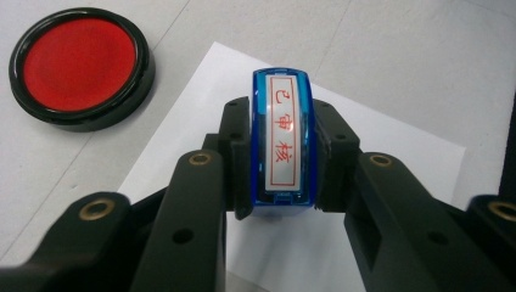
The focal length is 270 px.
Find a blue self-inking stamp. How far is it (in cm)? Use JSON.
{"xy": [284, 142], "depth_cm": 9.4}
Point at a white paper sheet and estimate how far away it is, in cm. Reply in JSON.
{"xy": [291, 253], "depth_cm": 12.1}
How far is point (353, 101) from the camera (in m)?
0.145
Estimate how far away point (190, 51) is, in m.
0.153
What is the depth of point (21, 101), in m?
0.127
